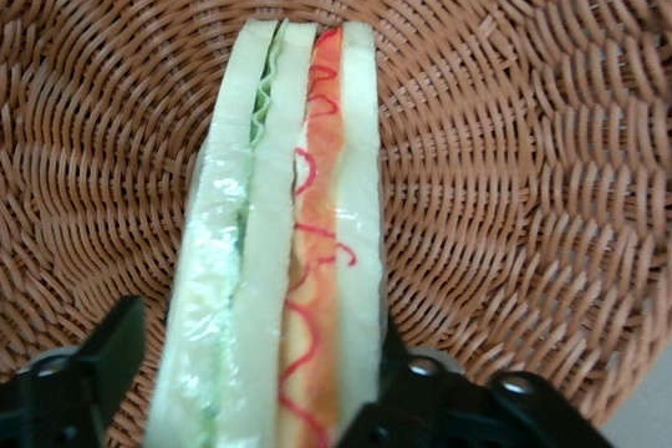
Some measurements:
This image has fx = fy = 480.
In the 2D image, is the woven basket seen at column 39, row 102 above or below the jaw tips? The woven basket seen at column 39, row 102 appears above the jaw tips in the 2D image.
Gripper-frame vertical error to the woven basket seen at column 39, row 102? Shift 0.069 m up.
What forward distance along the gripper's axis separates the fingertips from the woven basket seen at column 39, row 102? It's 0.043 m.
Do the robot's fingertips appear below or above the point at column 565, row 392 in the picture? In the picture, the robot's fingertips are above the point at column 565, row 392.
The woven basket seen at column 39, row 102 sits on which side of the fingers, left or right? Left!
